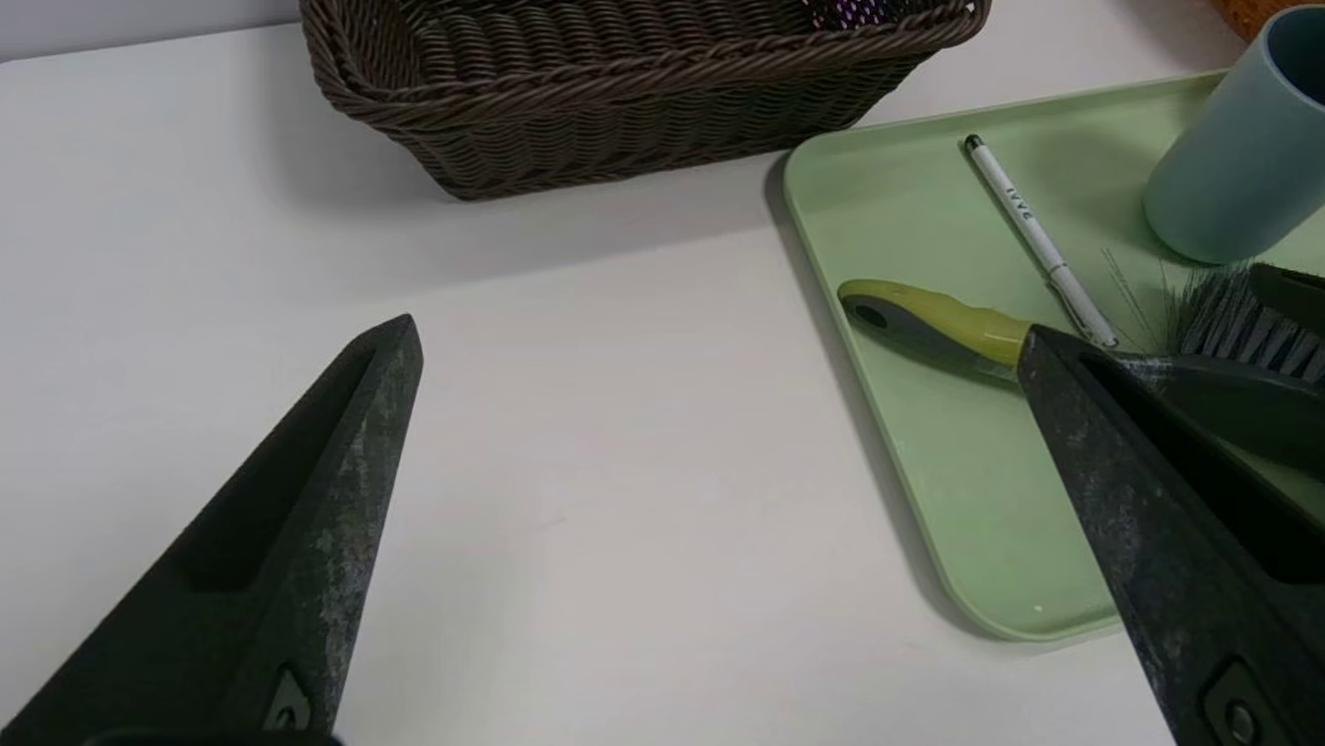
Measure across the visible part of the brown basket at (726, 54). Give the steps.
Real size ≈ 26.2 cm
Edge pixels: (312, 56), (927, 56)
Size in the image = 927 - 312 = 615 px
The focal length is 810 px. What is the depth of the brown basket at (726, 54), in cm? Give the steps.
Distance = focal length × real size / size in the image = 810 × 26.2 / 615 = 34.5 cm
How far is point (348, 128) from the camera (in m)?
0.441
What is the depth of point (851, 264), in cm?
40.0
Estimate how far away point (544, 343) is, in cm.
37.8
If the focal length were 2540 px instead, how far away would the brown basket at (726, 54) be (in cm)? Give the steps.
Distance = focal length × real size / size in the image = 2540 × 26.2 / 615 = 108.2 cm
